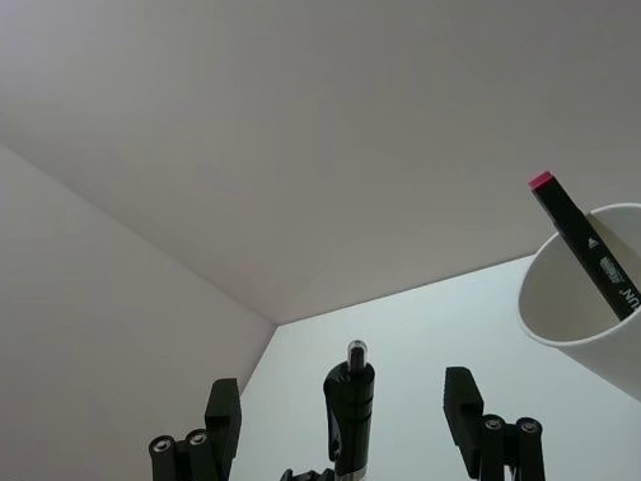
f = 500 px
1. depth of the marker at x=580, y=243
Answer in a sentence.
The image puts the marker at x=580, y=243 at a depth of 0.29 m.
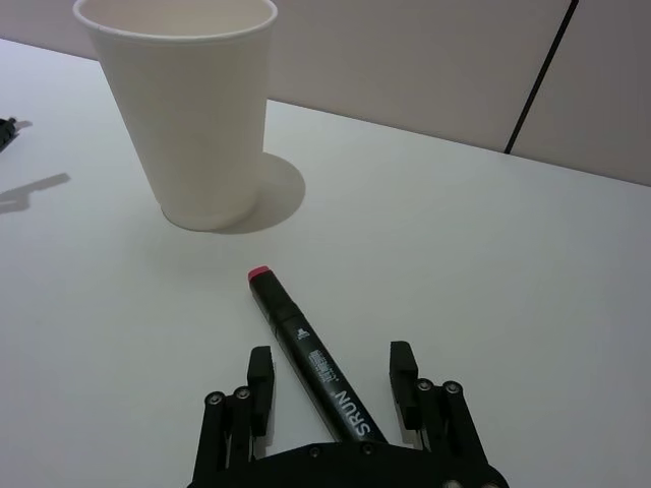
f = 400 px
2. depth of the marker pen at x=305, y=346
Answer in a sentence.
The image puts the marker pen at x=305, y=346 at a depth of 0.18 m.
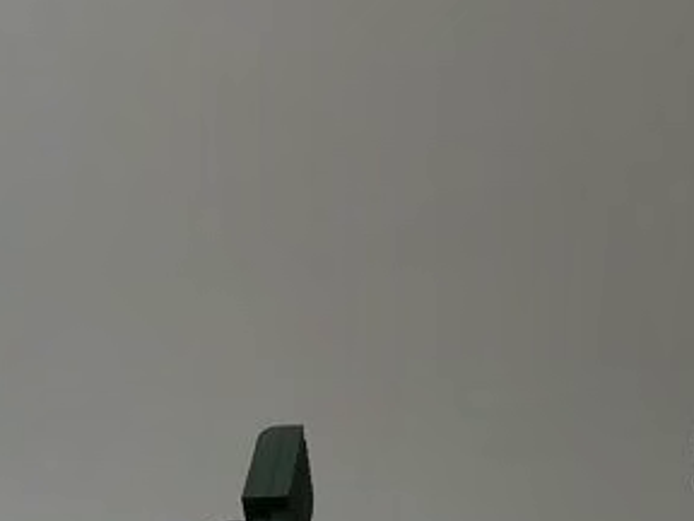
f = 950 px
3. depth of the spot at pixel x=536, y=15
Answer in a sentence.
The image puts the spot at pixel x=536, y=15 at a depth of 0.28 m.
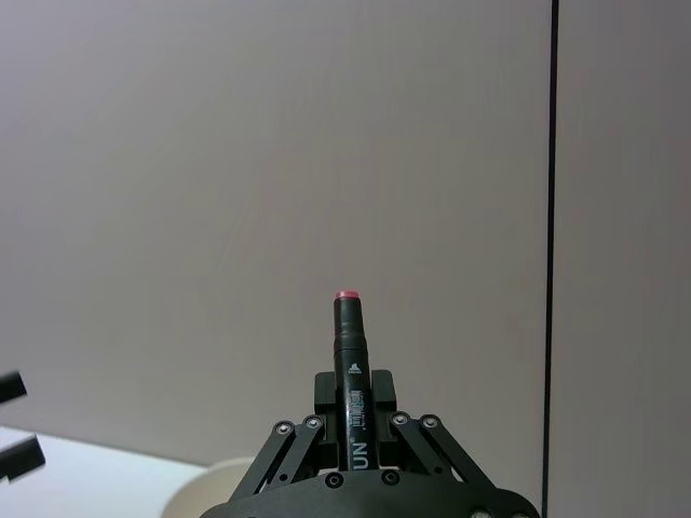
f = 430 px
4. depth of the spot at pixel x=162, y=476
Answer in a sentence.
The image puts the spot at pixel x=162, y=476 at a depth of 0.47 m.
